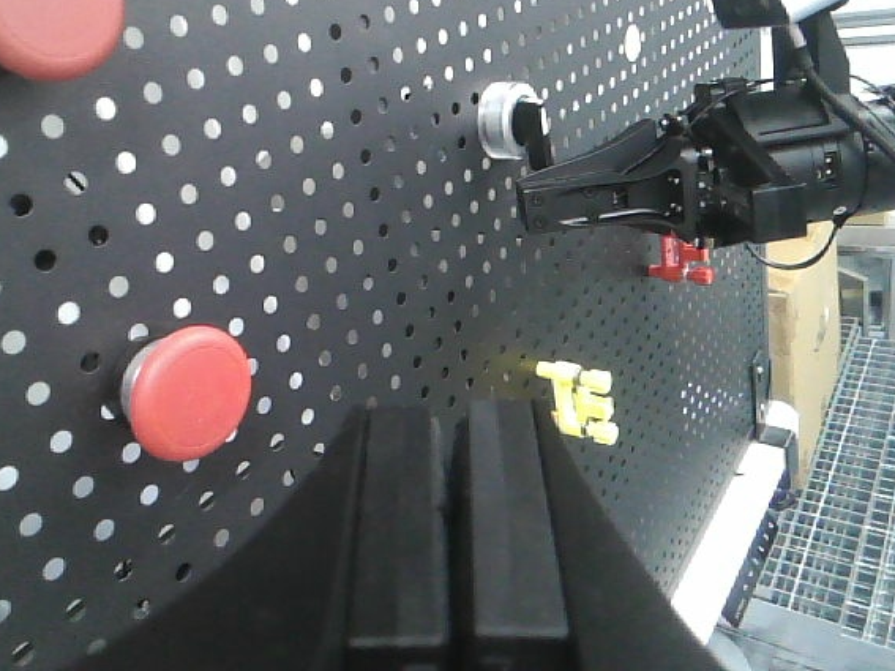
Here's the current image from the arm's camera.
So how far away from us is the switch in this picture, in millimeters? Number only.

360

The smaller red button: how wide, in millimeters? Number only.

41

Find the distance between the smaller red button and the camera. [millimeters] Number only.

232

